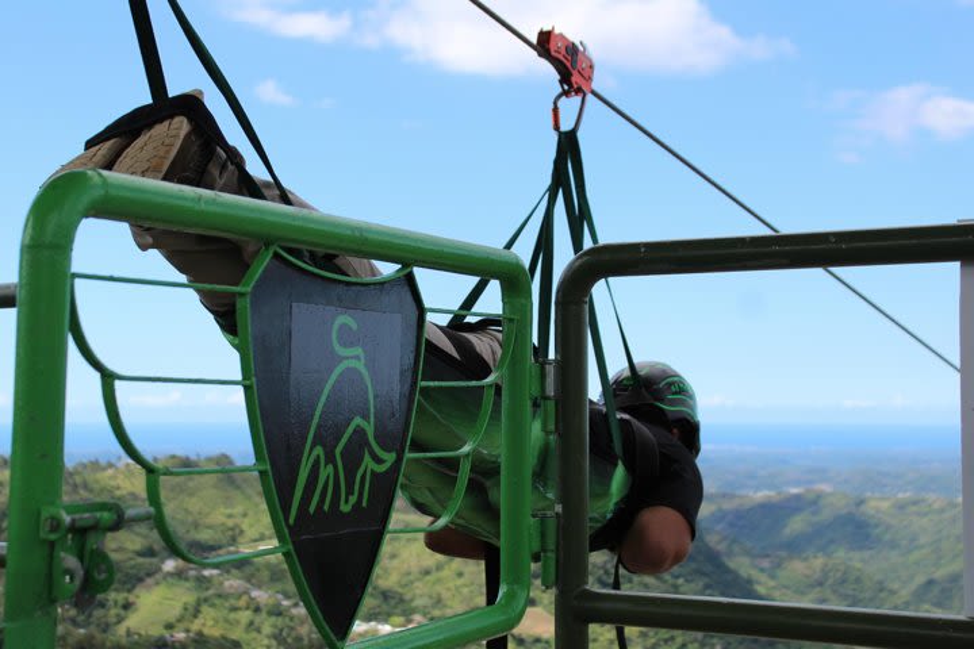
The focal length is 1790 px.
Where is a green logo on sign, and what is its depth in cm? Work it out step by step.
Pixel: (353, 426)
Edge pixels: (326, 510), (356, 323)
Span in the image = √((356 - 326)² + (510 - 323)²) = 189 px
Real span ≈ 35.0 cm
Depth = focal length × real span / span in the image = 1790 × 35.0 / 189 = 331.5 cm
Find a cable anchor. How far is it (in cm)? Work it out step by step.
Pixel: (567, 70)
Edge pixels: (552, 27), (576, 129)
Span in the image = √((576 - 552)² + (129 - 27)²) = 105 px
Real span ≈ 26.6 cm
Depth = focal length × real span / span in the image = 1790 × 26.6 / 105 = 453.5 cm
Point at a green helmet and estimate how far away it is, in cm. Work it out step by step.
Pixel: (660, 398)
Edge pixels: (620, 371), (698, 427)
Span in the image = √((698 - 620)² + (427 - 371)²) = 96 px
Real span ≈ 27.0 cm
Depth = focal length × real span / span in the image = 1790 × 27.0 / 96 = 503.4 cm
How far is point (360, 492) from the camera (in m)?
3.34
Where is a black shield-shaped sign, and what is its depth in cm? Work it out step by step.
Pixel: (334, 419)
Edge pixels: (332, 279), (337, 641)
Span in the image = √((337 - 332)² + (641 - 279)²) = 362 px
Real span ≈ 66.2 cm
Depth = focal length × real span / span in the image = 1790 × 66.2 / 362 = 327.3 cm
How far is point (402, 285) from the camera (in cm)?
345.9
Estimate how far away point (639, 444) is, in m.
4.36
